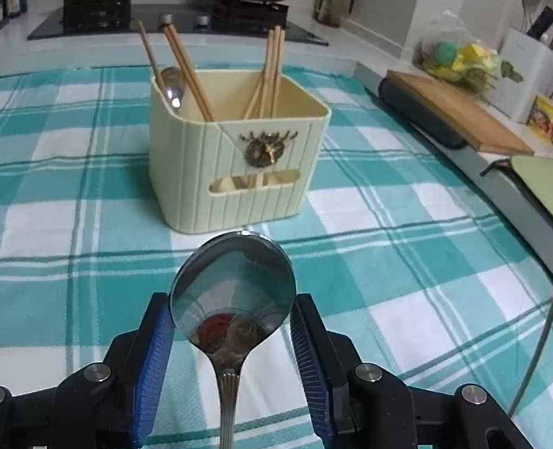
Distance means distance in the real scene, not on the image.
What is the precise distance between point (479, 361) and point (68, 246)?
41.5 centimetres

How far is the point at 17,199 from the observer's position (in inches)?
12.56

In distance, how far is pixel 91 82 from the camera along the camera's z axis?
561mm

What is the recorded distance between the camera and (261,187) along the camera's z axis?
1.145 feet

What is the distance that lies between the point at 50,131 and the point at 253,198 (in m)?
0.32

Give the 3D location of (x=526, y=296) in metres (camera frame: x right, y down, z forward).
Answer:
(0.330, 0.095, 0.384)

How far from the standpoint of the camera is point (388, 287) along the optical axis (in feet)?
1.16

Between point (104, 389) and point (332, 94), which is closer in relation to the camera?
point (104, 389)

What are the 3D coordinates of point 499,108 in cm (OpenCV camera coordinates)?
(64.7, -31.8, 85.3)

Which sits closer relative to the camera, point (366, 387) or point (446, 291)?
point (366, 387)

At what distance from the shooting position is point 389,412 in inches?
2.51

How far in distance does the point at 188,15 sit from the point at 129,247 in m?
0.81

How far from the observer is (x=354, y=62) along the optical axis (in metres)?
0.81

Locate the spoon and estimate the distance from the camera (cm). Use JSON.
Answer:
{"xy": [233, 293], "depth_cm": 11.5}

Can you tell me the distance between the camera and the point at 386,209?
17.87 inches

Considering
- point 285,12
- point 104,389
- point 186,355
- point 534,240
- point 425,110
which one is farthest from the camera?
point 285,12

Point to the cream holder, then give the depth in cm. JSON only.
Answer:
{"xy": [233, 170], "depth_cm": 31.5}

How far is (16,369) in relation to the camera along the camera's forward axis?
0.20 metres

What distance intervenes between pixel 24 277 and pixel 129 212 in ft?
0.42
